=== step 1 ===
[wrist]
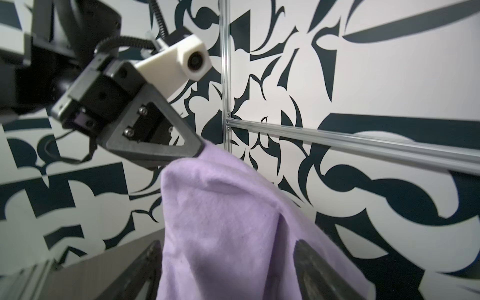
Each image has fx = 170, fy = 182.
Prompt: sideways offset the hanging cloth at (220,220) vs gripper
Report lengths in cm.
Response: left: 0.5 cm

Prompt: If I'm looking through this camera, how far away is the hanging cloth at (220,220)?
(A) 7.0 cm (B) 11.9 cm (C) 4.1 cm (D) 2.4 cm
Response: B

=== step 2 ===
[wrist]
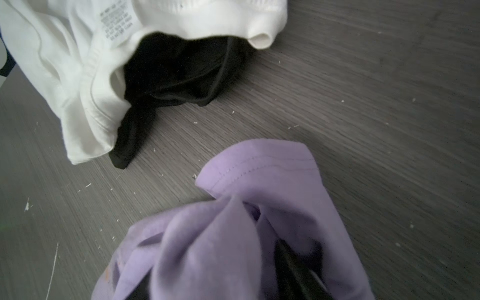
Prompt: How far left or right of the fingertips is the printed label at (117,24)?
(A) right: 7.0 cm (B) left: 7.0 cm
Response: B

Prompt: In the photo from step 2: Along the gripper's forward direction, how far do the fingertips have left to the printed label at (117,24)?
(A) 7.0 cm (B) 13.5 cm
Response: A

